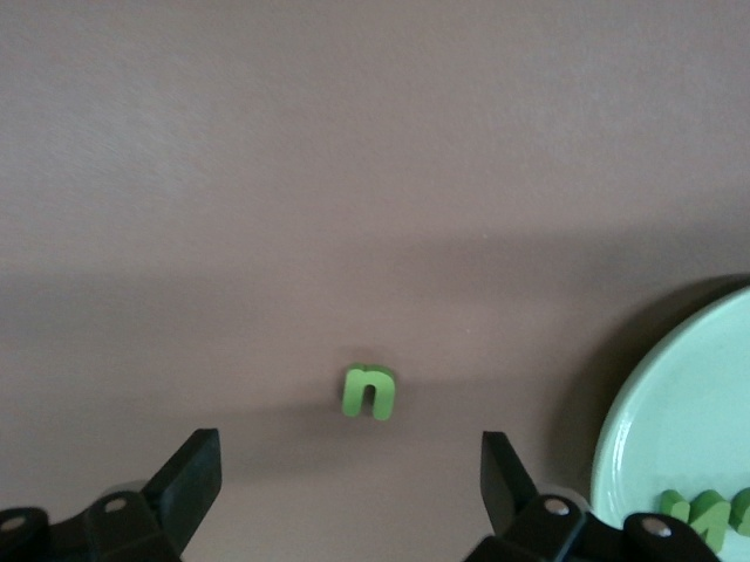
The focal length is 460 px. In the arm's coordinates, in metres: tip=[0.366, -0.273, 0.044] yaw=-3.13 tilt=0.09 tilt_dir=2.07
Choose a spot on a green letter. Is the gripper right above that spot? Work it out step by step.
Green letter: at (360, 375)
Where the gripper would land: (352, 403)
Error right in the picture ≈ 0.004 m
Error up in the picture ≈ 0.014 m
Picture right, in the arm's axes = (cos(yaw), sin(yaw)) = (cos(-3.13), sin(-3.13)) = (-1.000, -0.012)
Picture up, in the arm's axes = (-sin(yaw), cos(yaw)) = (0.012, -1.000)
Move = error right · picture right + error up · picture up = 0.004 · (-1.000, -0.012) + 0.014 · (0.012, -1.000) = (-0.004, -0.014) m
Goal = tip + move = (0.366, -0.273) + (-0.004, -0.014) = (0.362, -0.287) m
Length of the move = √((-0.004)² + (-0.014)²) = 0.015 m
Lined up (within 0.02 m)? 0.015 < 0.02, so yes
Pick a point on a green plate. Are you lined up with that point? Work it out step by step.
Green plate: at (675, 432)
Where the gripper would land: (352, 403)
Error right in the picture ≈ 0.161 m
Error up in the picture ≈ -0.024 m
Picture right, in the arm's axes = (cos(yaw), sin(yaw)) = (cos(-3.13), sin(-3.13)) = (-1.000, -0.012)
Picture up, in the arm's axes = (-sin(yaw), cos(yaw)) = (0.012, -1.000)
Move = error right · picture right + error up · picture up = 0.161 · (-1.000, -0.012) + (-0.024) · (0.012, -1.000) = (-0.161, 0.022) m
Goal = tip + move = (0.366, -0.273) + (-0.161, 0.022) = (0.205, -0.251) m
Length of the move = √((-0.161)² + 0.022²) = 0.162 m
Lined up (within 0.02 m)? 0.162 ≥ 0.02, so no
